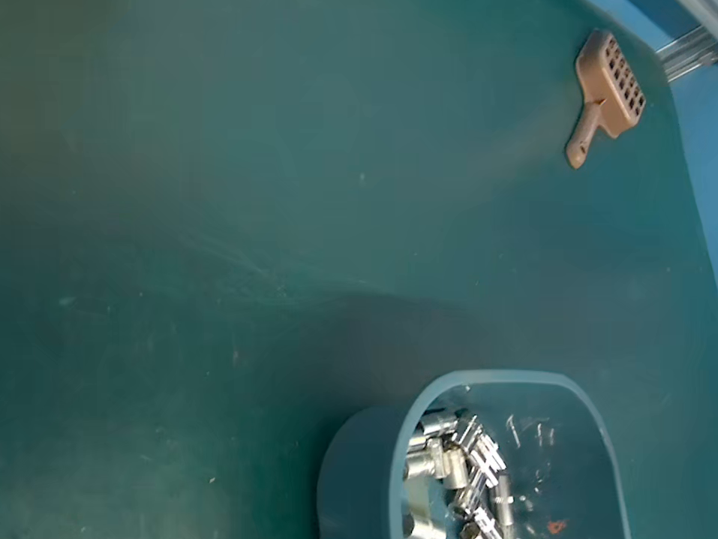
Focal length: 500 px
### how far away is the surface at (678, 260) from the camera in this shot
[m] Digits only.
0.56

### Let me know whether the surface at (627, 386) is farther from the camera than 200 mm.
Yep.

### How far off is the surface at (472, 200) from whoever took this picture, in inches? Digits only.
13

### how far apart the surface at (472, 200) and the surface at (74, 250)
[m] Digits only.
0.24

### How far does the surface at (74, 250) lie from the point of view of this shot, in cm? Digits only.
17

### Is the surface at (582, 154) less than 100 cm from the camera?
Yep.

